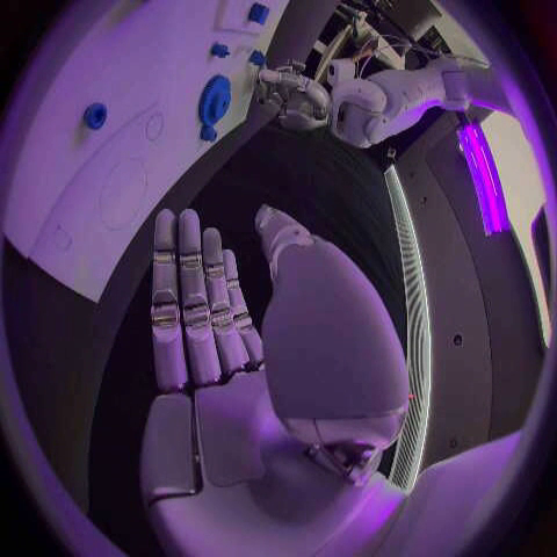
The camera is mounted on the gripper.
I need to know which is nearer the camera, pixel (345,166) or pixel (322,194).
pixel (322,194)
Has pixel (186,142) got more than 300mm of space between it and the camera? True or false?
false
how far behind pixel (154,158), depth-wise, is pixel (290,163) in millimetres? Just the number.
918
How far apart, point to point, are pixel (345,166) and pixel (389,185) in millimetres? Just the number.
1187
